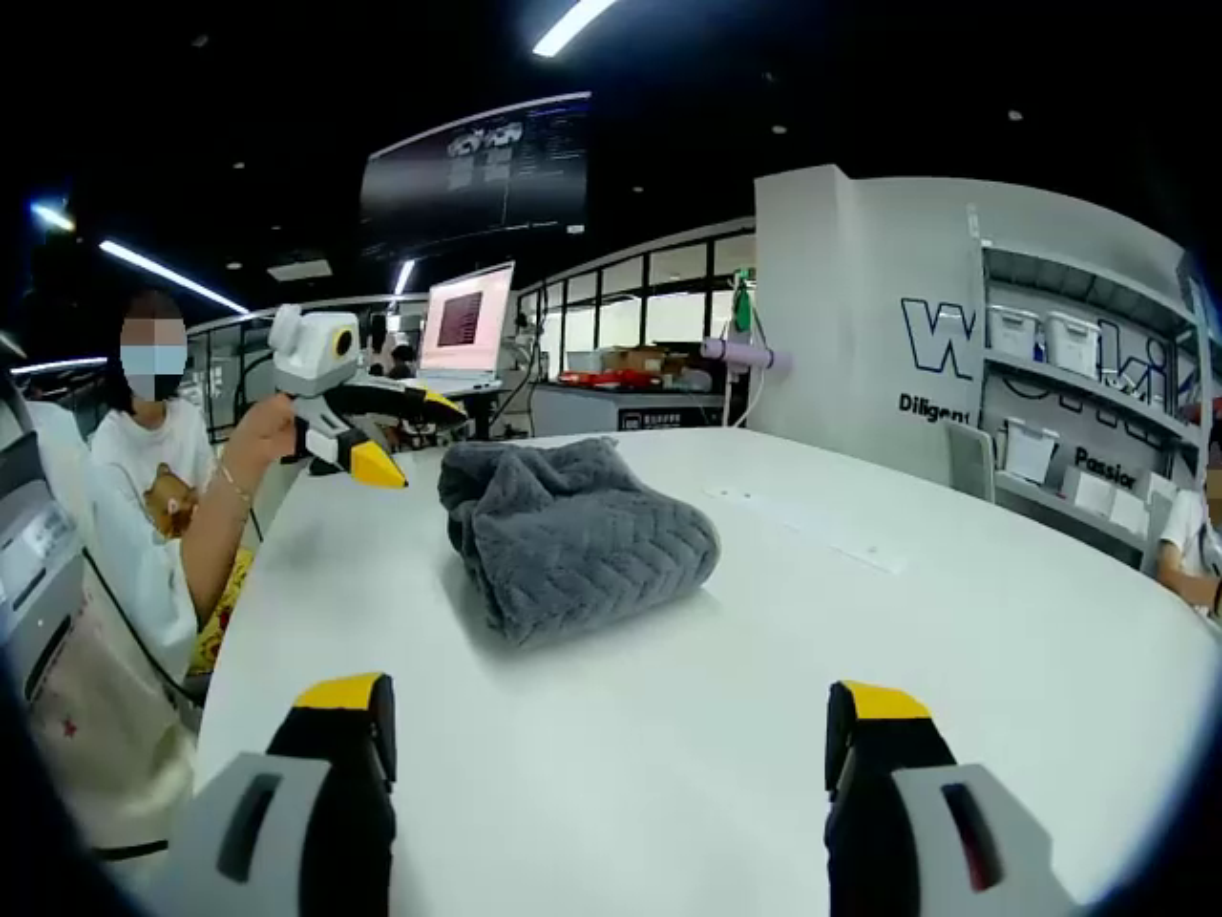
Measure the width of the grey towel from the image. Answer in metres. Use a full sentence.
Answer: The estimated width of the grey towel is 0.163m.
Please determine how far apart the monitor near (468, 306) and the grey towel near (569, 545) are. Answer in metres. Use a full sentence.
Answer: The 3D distance between the monitor near (468, 306) and the grey towel near (569, 545) comes to 0.706m.
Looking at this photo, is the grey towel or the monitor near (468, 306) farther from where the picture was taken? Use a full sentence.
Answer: Of the pair the grey towel and the monitor near (468, 306), the one farther out is the monitor.
